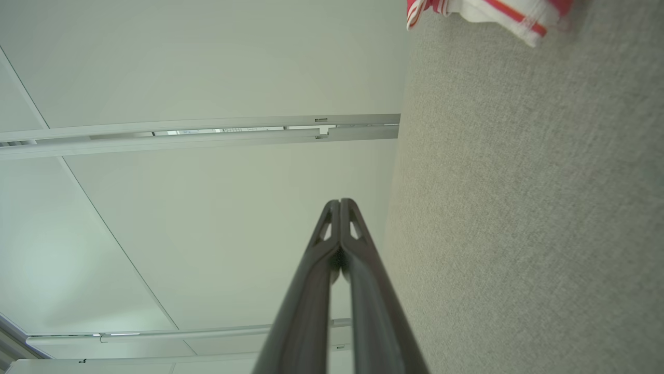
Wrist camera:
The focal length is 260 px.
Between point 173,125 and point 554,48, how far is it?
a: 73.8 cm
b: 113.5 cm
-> a
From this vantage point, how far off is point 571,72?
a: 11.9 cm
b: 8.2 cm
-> a
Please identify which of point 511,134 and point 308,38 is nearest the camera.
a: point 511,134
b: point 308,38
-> a
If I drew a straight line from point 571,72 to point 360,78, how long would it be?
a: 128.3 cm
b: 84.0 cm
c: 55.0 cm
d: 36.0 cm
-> c
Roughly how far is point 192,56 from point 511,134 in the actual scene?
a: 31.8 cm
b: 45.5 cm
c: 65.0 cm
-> c
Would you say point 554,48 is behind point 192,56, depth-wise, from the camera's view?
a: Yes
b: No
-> b
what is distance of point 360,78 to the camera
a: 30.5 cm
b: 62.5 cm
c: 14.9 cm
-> b
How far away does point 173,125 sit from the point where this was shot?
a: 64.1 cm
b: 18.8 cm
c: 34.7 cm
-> a
